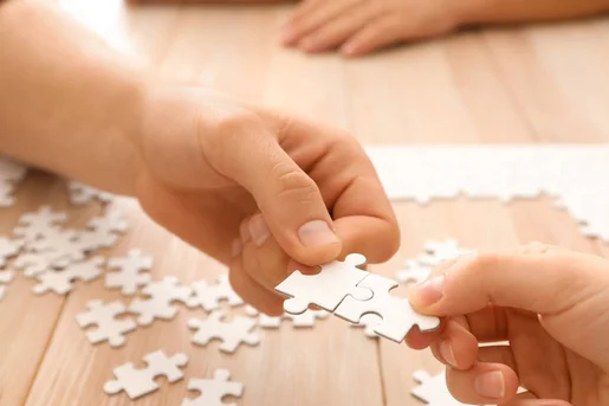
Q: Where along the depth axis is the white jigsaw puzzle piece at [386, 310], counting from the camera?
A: 44.0cm, roughly.
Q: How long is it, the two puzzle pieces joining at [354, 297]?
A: 6.1cm or so.
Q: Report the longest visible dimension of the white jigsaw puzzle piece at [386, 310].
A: Maybe 3.6cm.
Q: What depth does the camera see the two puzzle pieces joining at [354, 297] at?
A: The camera is 45.0cm from the two puzzle pieces joining at [354, 297].
